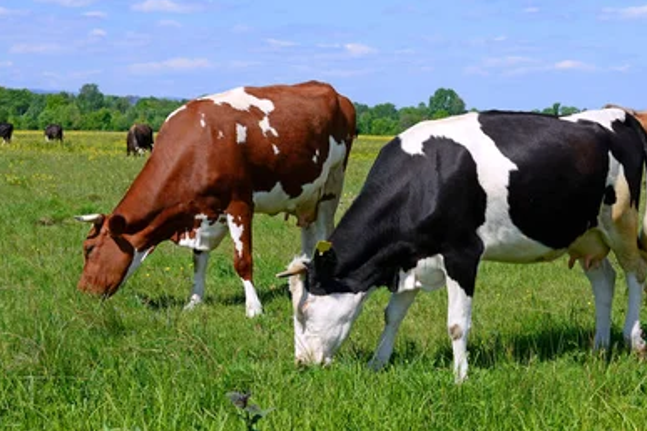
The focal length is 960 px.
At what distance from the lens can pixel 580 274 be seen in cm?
1158

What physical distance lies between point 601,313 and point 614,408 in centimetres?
263

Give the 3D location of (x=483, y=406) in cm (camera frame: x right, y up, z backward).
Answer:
(89, -107, -525)

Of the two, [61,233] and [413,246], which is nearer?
[413,246]

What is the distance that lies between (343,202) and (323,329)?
11842 millimetres

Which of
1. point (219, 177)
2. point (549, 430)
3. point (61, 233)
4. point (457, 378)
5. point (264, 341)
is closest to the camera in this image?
point (549, 430)

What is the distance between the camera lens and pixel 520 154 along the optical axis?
22.9 feet

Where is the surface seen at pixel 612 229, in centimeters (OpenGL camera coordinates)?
(229, -11, -750)

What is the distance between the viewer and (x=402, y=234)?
6.77 metres

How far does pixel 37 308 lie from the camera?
7658 millimetres

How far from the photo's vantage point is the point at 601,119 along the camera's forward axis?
7.66 meters

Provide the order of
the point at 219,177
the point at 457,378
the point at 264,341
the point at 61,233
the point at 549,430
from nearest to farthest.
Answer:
1. the point at 549,430
2. the point at 457,378
3. the point at 264,341
4. the point at 219,177
5. the point at 61,233

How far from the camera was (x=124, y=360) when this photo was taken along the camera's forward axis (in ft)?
20.9

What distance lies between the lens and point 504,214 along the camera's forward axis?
271 inches

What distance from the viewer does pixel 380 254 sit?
22.3ft

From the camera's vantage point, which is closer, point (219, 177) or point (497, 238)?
point (497, 238)

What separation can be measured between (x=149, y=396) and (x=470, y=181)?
9.00 feet

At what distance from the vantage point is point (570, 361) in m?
7.05

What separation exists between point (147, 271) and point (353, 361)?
18.7 feet

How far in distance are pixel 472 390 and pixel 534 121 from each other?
8.07 feet

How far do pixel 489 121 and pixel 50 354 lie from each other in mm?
3524

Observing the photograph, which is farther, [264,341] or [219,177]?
[219,177]

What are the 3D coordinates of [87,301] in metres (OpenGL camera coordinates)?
(-2.09, -0.76, -8.53)
